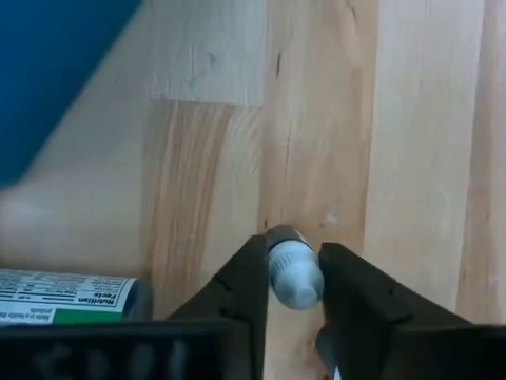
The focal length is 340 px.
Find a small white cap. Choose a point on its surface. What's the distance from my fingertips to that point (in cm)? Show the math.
Where the fingertips would meet: at (298, 253), depth ≈ 11.0 cm
Small white cap: at (297, 280), depth ≈ 9.1 cm
Forward = object depth − fingertip depth = 9.1 − 11.0 = -1.9 cm
Right of the fingertips ≈ -0.2 cm
Down from the fingertips ≈ 0.4 cm
Distance = √(forward² + right² + down²) = √((-1.9)² + (-0.2)² + 0.4²) = 2.0 cm
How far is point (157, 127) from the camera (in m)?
0.125
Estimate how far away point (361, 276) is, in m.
0.078
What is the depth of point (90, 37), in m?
0.103
